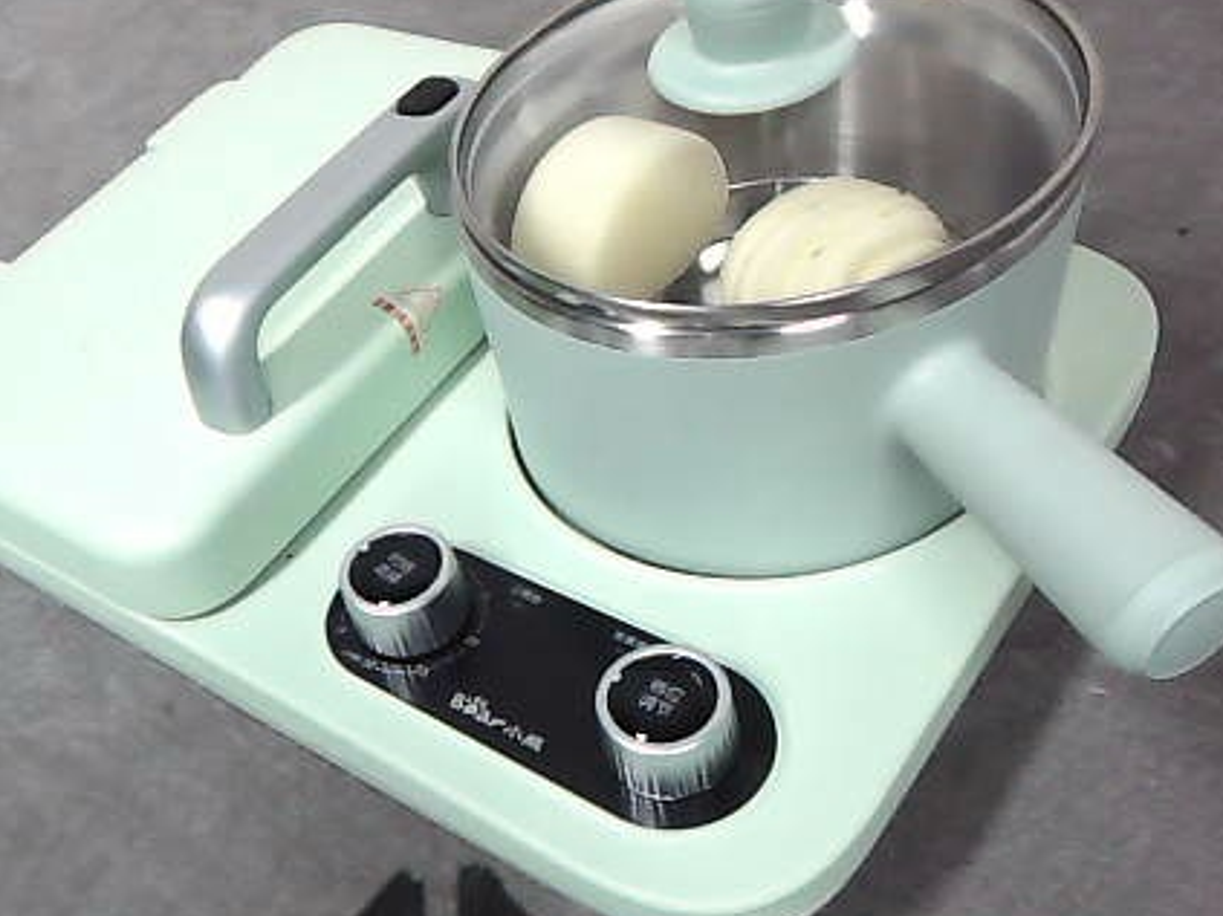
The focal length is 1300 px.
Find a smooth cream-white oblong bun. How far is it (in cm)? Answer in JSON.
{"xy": [620, 209], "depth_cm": 35.5}
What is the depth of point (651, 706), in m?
0.31
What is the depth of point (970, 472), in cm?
28.4
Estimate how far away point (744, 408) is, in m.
0.30
